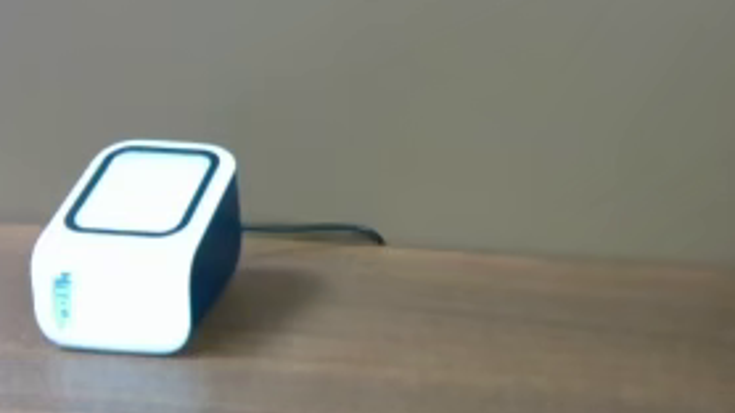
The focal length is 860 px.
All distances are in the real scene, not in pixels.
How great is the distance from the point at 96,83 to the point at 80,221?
17.0 centimetres

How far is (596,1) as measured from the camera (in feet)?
1.86

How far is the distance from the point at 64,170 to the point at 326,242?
0.20 meters

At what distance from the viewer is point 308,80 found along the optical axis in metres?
0.63

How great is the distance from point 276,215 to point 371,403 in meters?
0.25

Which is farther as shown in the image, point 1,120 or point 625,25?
point 1,120

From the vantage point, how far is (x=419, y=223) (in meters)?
0.65

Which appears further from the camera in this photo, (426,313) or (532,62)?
(532,62)

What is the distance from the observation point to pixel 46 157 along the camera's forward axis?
697mm

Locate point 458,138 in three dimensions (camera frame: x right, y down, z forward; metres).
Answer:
(0.067, -0.048, 0.622)

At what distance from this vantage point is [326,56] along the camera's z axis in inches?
24.48

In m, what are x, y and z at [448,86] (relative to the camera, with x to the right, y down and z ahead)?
(0.059, -0.083, 0.610)

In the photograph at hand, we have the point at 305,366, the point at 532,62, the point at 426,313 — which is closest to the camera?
the point at 305,366

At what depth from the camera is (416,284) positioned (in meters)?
0.59

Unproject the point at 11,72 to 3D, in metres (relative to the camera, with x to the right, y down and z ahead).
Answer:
(-0.245, -0.092, 0.677)

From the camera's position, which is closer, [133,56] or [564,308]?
[564,308]

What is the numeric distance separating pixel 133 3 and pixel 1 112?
136 mm

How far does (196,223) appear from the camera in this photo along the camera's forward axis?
1.701 feet

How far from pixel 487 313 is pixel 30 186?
372 millimetres

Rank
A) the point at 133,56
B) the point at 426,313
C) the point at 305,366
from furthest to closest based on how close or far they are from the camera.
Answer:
the point at 133,56, the point at 426,313, the point at 305,366

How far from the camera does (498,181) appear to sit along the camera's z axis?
0.63 m

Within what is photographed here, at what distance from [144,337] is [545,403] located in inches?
8.99

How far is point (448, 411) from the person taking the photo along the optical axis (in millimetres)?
446
